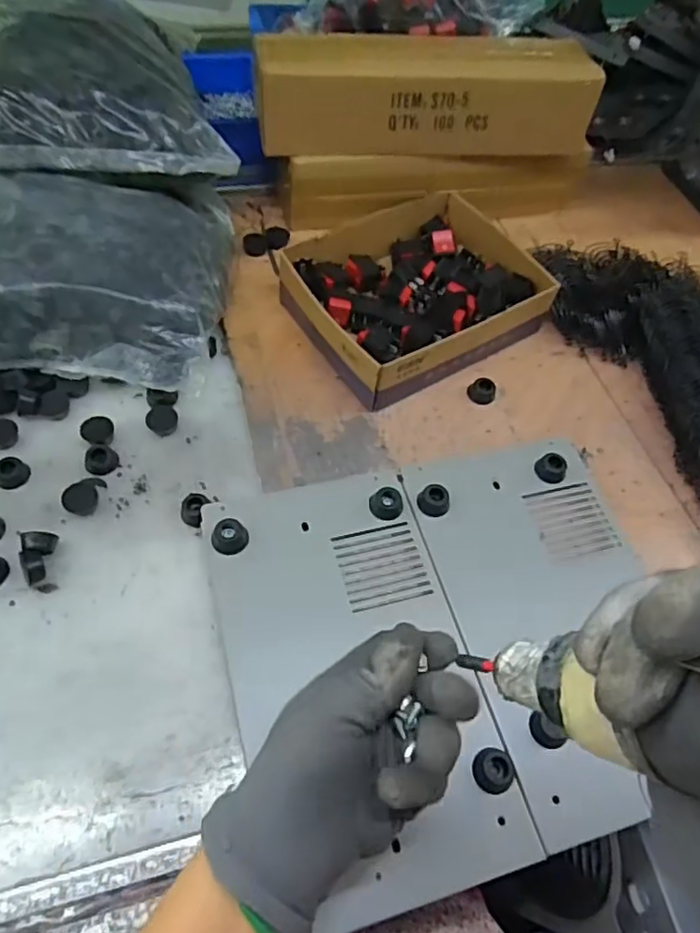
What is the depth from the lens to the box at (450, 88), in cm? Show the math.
Edges: (257, 95), (600, 95)
Real span parallel to the image plane: about 32.6 cm
Apparent span = 600 - 257 = 343 px
Focal length: about 630 px
Depth = focal length * real span / apparent span = 630 * 32.6 / 343 = 59.9 cm
